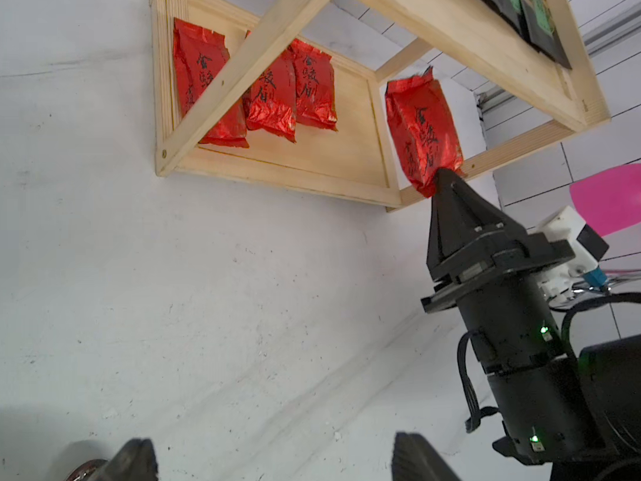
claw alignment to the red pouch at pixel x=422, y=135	right 0.126 m, up 0.007 m
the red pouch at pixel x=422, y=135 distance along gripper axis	0.248 m
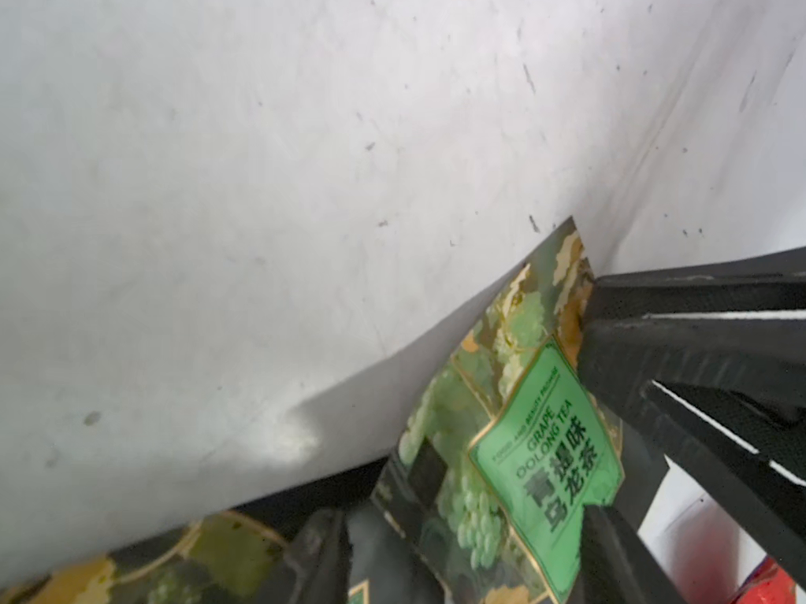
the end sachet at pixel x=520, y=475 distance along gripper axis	0.017 m
